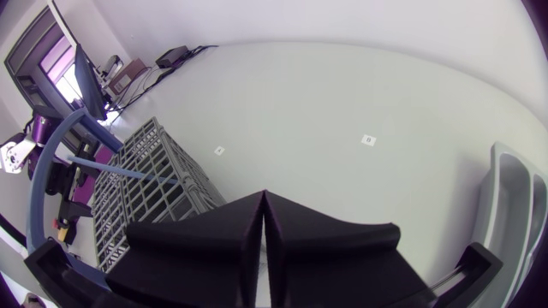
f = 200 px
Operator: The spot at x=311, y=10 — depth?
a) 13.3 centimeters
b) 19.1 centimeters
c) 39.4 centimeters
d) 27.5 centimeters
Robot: c)
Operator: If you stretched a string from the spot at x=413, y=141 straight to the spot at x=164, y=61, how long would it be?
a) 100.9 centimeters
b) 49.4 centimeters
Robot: a)
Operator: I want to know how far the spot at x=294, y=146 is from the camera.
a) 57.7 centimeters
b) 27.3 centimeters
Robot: b)
